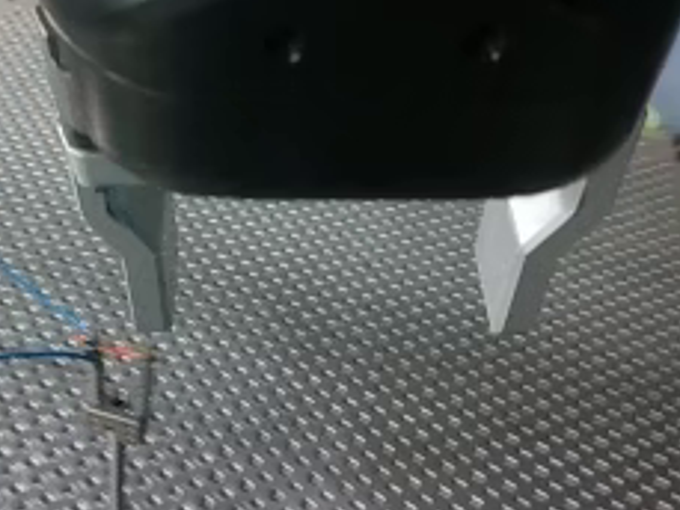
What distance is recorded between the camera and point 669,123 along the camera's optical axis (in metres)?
1.057

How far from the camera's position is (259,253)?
0.733 meters

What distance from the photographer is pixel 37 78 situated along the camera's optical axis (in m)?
0.878

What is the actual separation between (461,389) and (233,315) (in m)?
0.176

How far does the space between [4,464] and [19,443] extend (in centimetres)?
1.8

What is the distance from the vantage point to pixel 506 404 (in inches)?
25.77

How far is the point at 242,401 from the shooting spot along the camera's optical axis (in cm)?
61.3

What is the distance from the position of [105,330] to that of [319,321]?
0.160 metres

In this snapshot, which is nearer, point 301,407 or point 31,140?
point 301,407

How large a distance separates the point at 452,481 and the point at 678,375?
22.2 centimetres

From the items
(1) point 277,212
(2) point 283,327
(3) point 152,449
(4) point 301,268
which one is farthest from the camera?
(1) point 277,212

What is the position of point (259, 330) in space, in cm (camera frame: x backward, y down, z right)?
(-66.7, 5.6, -6.0)

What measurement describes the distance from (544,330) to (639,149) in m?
0.326

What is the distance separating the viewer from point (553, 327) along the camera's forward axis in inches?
28.59

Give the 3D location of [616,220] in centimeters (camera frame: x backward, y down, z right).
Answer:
(-85.3, -3.1, 25.1)

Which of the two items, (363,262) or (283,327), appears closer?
(283,327)

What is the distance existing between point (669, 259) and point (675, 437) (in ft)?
0.691

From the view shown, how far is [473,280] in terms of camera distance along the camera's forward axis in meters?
0.753

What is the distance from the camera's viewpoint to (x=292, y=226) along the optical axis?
0.767 m

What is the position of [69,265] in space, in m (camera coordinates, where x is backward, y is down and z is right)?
(-0.686, 0.008, -0.210)

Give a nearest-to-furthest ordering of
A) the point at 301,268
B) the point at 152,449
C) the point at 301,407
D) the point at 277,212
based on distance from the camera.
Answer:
1. the point at 152,449
2. the point at 301,407
3. the point at 301,268
4. the point at 277,212

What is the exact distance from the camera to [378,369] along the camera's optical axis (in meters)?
0.658

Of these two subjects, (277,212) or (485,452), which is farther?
(277,212)
